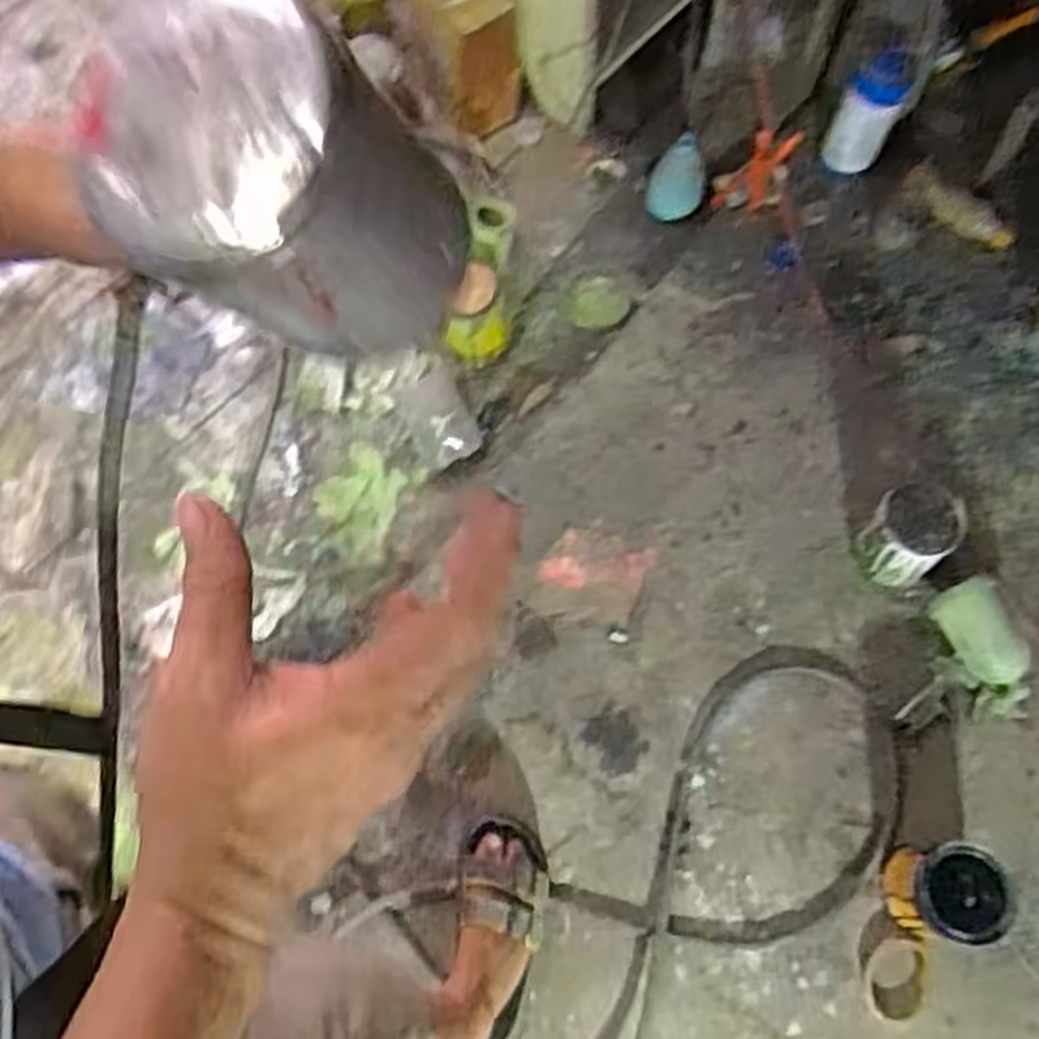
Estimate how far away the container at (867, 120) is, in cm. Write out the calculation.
Edges: (896, 48), (842, 174)
Actual size ≈ 21.1 cm
Size in the image = √((896 − 842)² + (174 − 48)²) = 137 px
Focal length ≈ 1000 px
Distance = focal length × actual size ÷ size in the image = 1000 × 21.1 ÷ 137 = 154.0 cm
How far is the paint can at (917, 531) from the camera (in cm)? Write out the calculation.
Edges: (943, 487), (877, 586)
Actual size ≈ 15.5 cm
Size in the image = √((943 − 877)² + (586 − 487)²) = 119 px
Distance = focal length × actual size ÷ size in the image = 1000 × 15.5 ÷ 119 = 130.3 cm
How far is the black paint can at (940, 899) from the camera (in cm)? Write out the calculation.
Edges: (882, 893), (1013, 893)
Actual size ≈ 15.1 cm
Size in the image = 1013 − 882 = 131 px
Distance = focal length × actual size ÷ size in the image = 1000 × 15.1 ÷ 131 = 115.3 cm
